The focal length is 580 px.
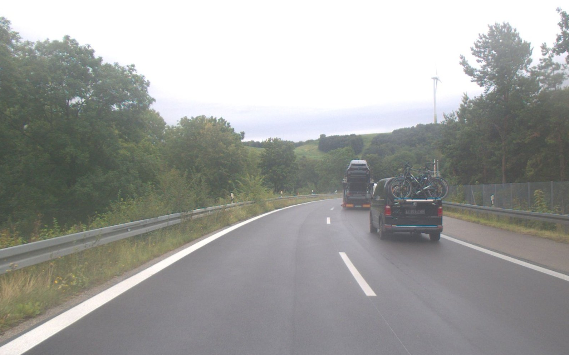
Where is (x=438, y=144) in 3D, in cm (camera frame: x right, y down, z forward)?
(1972, -409, 7362)

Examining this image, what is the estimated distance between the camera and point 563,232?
19.4m

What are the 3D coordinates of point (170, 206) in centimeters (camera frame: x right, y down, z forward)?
(-326, 81, 1657)

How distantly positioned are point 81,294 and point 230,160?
4695 centimetres

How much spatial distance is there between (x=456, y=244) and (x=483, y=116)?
85.6 feet

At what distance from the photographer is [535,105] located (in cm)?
3551

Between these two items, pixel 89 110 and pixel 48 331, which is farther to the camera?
pixel 89 110

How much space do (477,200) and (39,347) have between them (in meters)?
32.1

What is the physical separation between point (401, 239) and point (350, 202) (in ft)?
89.7

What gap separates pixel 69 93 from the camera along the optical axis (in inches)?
1429

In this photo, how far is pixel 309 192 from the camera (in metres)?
79.7

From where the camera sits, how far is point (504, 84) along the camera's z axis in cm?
3799

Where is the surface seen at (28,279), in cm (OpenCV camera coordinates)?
(-356, 136, 811)

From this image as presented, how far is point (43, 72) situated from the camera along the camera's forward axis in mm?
35045

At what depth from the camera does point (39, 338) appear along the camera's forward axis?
5.76m

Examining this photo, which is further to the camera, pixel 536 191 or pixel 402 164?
pixel 536 191

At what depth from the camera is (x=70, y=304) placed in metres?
7.43

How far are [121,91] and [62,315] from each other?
32960 mm

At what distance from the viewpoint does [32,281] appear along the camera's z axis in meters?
7.90

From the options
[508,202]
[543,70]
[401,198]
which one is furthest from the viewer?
[543,70]

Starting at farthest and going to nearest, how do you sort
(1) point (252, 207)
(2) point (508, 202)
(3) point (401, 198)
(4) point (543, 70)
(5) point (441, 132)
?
1. (5) point (441, 132)
2. (4) point (543, 70)
3. (1) point (252, 207)
4. (2) point (508, 202)
5. (3) point (401, 198)

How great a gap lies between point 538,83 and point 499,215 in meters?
13.4

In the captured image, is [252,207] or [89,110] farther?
[89,110]
